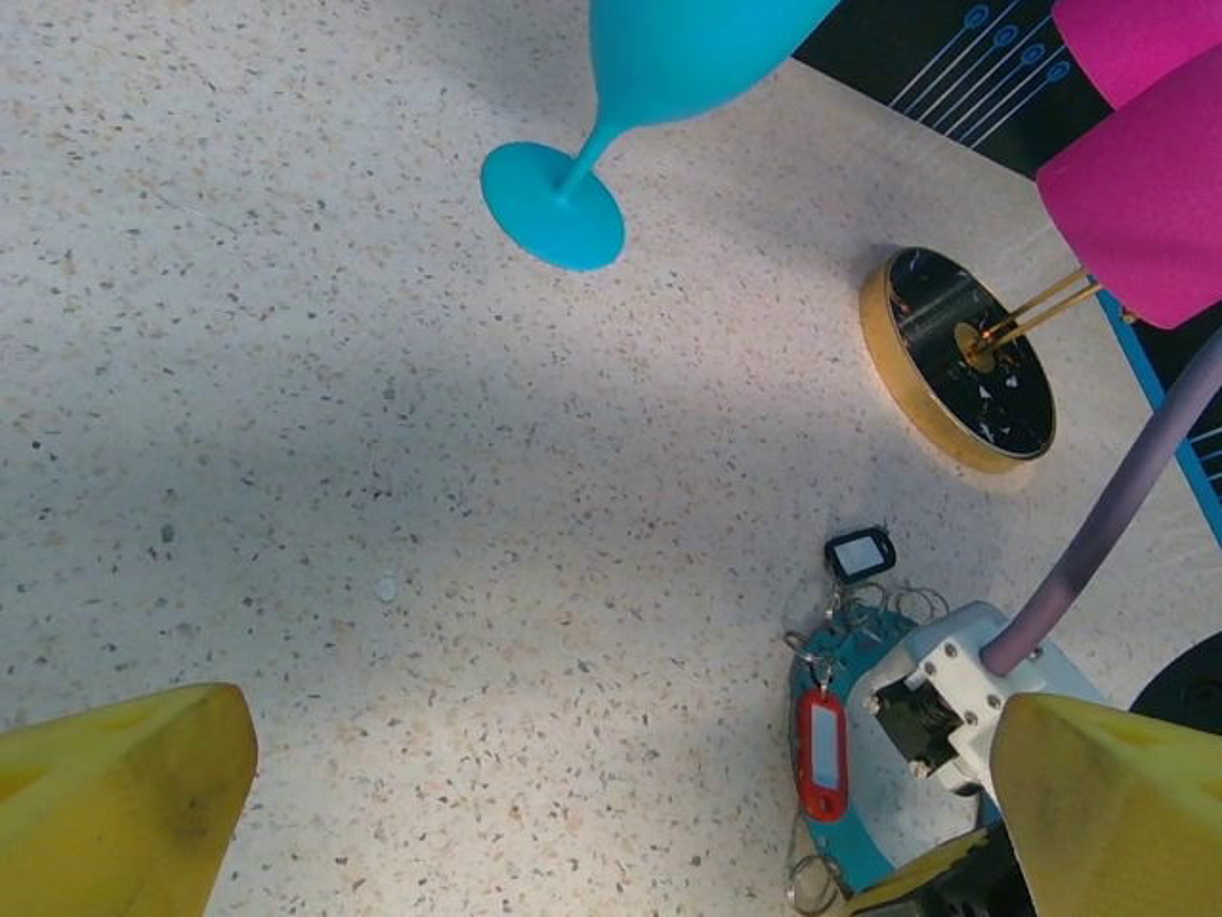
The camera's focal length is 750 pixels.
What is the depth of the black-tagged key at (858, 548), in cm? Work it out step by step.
Actual size ≈ 2.3 cm
Edges: (853, 531), (867, 579)
Apparent size = √((867 − 853)² + (579 − 531)²) = 50 px
Distance = focal length × actual size ÷ apparent size = 750 × 2.3 ÷ 50 = 34.5 cm
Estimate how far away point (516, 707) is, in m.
0.24
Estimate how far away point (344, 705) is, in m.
0.21
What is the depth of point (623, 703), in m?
0.26
